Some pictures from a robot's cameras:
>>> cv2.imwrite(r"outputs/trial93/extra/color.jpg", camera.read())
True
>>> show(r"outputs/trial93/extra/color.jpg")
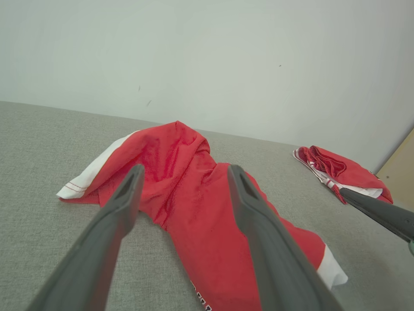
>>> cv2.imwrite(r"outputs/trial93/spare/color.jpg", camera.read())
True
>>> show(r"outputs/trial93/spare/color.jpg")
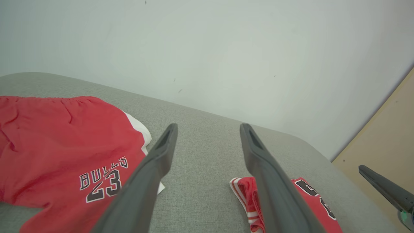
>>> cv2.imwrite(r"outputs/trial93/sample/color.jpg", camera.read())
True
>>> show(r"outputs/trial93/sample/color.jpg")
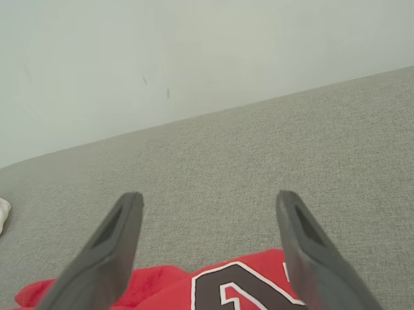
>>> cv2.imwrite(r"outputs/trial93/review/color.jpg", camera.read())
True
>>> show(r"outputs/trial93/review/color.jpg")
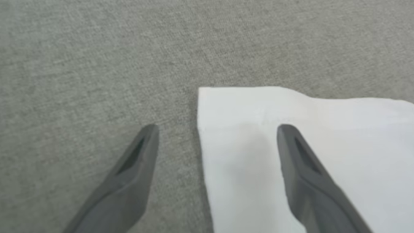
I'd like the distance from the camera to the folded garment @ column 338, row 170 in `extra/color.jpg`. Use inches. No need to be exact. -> 18
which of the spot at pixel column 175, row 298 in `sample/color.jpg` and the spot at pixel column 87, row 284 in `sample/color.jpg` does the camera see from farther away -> spot at pixel column 175, row 298 in `sample/color.jpg`
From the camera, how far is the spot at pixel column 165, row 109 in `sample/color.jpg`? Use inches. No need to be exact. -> 26
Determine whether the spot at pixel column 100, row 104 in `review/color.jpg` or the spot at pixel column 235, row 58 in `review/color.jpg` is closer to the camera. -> spot at pixel column 100, row 104 in `review/color.jpg`
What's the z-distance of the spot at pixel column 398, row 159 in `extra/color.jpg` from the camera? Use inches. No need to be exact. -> 41
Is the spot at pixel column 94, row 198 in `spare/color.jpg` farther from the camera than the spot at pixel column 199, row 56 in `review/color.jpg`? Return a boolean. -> true
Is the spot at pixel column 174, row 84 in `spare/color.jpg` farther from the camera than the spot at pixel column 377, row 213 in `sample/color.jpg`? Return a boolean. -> true
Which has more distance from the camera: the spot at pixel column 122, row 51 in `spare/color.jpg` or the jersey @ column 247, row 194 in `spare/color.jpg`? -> spot at pixel column 122, row 51 in `spare/color.jpg`
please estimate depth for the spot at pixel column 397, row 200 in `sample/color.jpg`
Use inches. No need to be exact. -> 8
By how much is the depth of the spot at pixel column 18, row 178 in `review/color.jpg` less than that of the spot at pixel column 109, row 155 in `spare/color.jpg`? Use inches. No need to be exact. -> 5
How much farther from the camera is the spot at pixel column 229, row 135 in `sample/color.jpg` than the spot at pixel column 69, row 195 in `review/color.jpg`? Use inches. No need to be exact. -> 11
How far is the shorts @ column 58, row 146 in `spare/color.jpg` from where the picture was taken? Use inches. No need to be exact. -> 7
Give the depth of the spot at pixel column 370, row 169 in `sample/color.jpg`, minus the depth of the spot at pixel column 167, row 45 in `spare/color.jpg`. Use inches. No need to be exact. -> -11
